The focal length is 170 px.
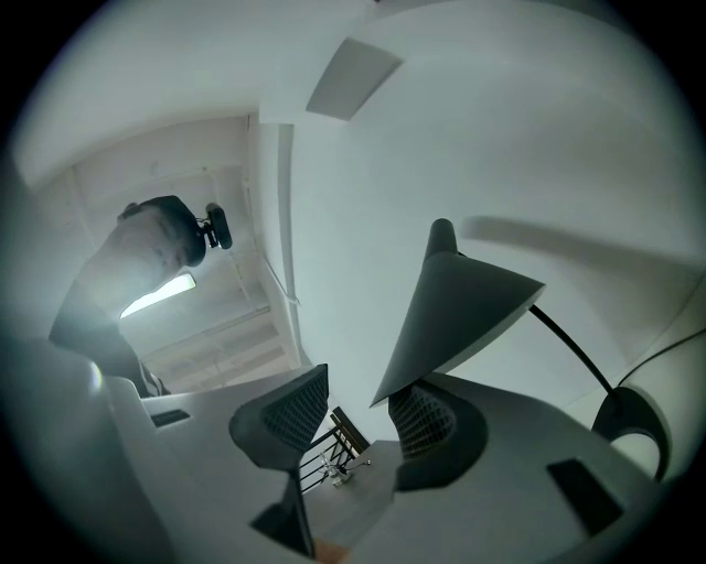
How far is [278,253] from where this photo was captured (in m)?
1.11

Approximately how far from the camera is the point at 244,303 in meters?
2.21

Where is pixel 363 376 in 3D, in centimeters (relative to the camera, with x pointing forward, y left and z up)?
(83.5, -2.2, -52.3)

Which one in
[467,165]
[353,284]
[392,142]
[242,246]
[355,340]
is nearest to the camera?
[467,165]

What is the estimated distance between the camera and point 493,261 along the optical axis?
24.9 cm

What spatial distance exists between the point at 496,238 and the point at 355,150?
1.360 feet

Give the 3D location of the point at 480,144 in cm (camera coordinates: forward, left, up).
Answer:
(19.3, -20.2, 22.7)

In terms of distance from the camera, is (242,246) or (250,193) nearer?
(250,193)

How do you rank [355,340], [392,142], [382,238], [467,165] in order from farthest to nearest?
[355,340], [382,238], [392,142], [467,165]

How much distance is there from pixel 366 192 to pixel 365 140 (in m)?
0.14

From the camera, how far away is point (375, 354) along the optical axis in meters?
0.66

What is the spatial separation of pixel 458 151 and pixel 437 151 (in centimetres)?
4.2

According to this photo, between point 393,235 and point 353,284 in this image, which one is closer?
point 393,235

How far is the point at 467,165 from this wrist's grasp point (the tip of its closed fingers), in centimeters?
34.2

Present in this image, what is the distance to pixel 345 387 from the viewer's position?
117.5 centimetres

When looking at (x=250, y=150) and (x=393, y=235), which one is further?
(x=250, y=150)

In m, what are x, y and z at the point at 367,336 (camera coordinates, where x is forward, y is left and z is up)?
(0.661, -0.035, -0.230)

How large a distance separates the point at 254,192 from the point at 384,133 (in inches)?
54.95

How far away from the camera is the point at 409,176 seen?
317 mm

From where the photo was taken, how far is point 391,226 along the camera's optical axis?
403 mm

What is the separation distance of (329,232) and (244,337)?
3152 mm

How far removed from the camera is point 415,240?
0.36 m

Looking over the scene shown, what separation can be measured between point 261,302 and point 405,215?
8.962 ft

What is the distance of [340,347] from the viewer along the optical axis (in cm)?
94.7

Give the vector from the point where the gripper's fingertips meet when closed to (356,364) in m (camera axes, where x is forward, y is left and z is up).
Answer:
(0.738, 0.007, -0.400)

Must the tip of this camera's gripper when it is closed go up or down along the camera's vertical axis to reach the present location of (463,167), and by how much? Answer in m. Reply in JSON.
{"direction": "up", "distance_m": 0.252}

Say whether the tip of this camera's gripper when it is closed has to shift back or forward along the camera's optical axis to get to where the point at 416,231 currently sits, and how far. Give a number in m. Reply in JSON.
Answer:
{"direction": "forward", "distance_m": 0.248}
